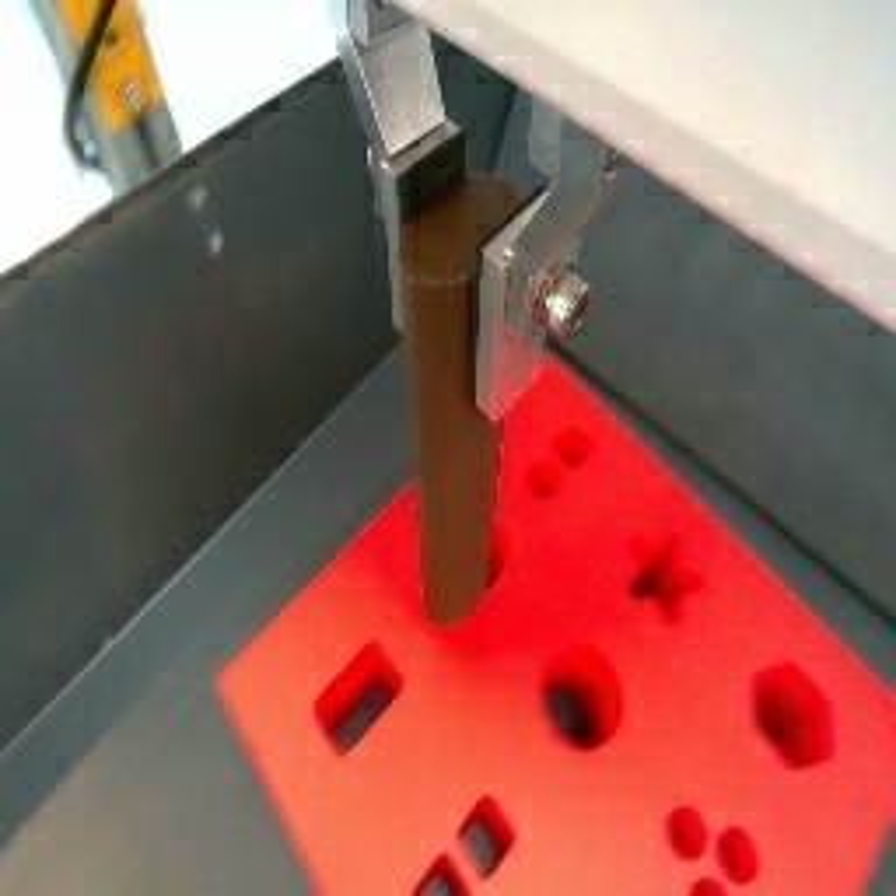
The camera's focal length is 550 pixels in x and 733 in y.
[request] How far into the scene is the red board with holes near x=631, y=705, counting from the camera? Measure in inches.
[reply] About 9.7 inches.
